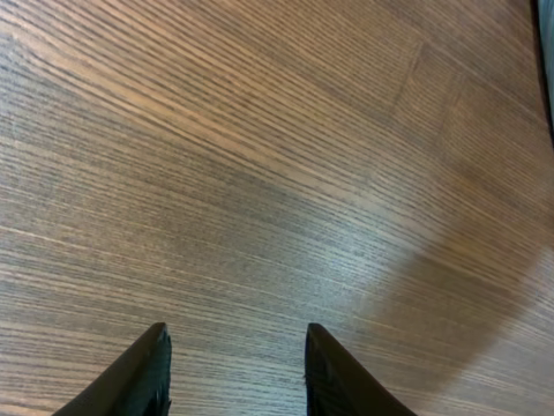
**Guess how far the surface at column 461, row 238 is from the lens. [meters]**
0.236

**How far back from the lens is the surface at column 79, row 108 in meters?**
0.132

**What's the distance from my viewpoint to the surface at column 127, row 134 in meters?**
0.142

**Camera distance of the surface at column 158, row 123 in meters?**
0.146

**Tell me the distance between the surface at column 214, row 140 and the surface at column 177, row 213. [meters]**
0.035

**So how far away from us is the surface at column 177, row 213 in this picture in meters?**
0.155

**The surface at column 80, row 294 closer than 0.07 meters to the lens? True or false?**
False

